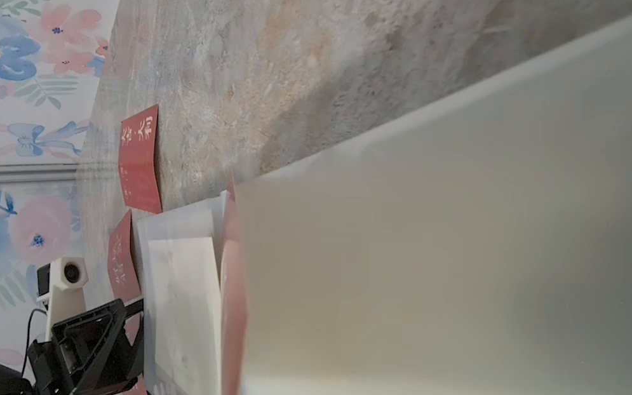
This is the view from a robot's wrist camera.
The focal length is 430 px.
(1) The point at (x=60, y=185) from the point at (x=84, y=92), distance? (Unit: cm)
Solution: 33.1 centimetres
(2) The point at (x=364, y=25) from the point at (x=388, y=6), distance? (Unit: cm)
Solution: 1.1 centimetres
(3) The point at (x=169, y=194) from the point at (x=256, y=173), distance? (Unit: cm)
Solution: 14.7 centimetres
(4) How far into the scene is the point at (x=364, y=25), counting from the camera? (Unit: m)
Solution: 0.163 metres
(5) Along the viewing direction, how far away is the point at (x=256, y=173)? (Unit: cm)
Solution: 23.0 centimetres
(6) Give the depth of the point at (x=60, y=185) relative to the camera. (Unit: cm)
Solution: 87.2 centimetres
